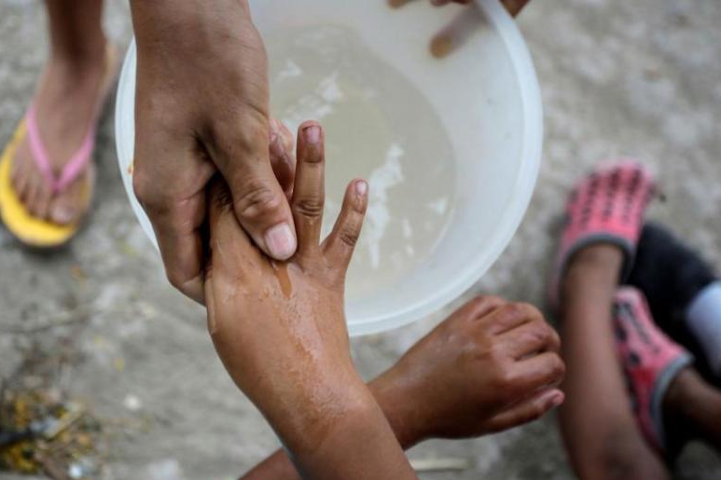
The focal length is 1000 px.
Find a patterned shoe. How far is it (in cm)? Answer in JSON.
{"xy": [646, 362], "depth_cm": 91.6}
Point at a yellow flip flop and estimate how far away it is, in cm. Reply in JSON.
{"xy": [55, 183], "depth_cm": 92.0}
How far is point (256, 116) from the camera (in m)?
0.601
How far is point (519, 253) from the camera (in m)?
0.970
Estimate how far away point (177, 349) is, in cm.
90.2
